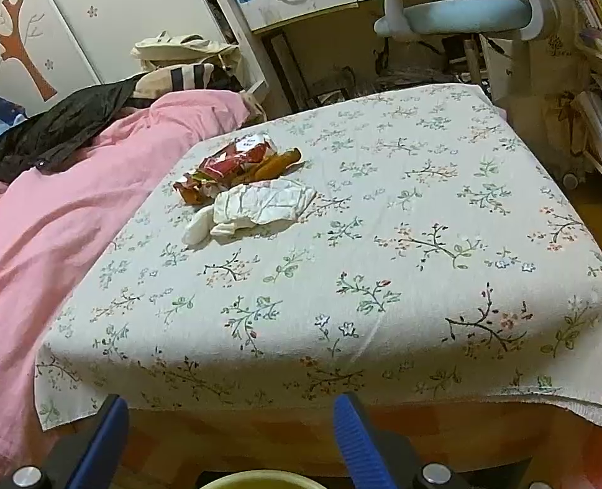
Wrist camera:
1. what is distance of the point at (111, 123) to the camera
Report lengths in inches. Tell me briefly.
The z-distance from the camera to the point at (111, 123) is 33.7 inches.
2. Say the depth of the point at (461, 113). Report lengths in inches. Tell me briefly.
The point at (461, 113) has a depth from the camera of 17.5 inches.
3. Estimate the camera's range to the point at (82, 227). Report lengths in inches. Tell me briefly.
The point at (82, 227) is at a depth of 17.7 inches.
4. Need depth of the point at (50, 92) from the camera. Report lengths in inches. Tell me briefly.
Along the camera's viewing axis, the point at (50, 92) is 53.5 inches out.
5. How far does the camera sit from the point at (346, 434)? Report lengths in inches. Tell me briefly.
In camera coordinates, the point at (346, 434) has a depth of 3.9 inches.
6. How far does the camera sit from the point at (29, 456)? Report lengths in inches. Tell me briefly.
From the lens, the point at (29, 456) is about 9.8 inches away.
